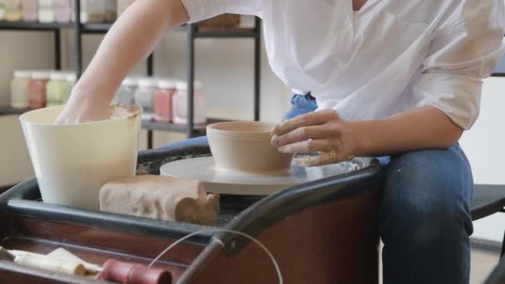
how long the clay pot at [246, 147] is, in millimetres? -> 127 millimetres
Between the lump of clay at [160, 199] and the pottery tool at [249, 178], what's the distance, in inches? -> 7.9 inches
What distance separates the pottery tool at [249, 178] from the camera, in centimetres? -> 145.2 centimetres
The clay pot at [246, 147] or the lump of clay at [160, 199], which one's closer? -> the lump of clay
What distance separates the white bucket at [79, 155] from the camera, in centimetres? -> 136.2 centimetres
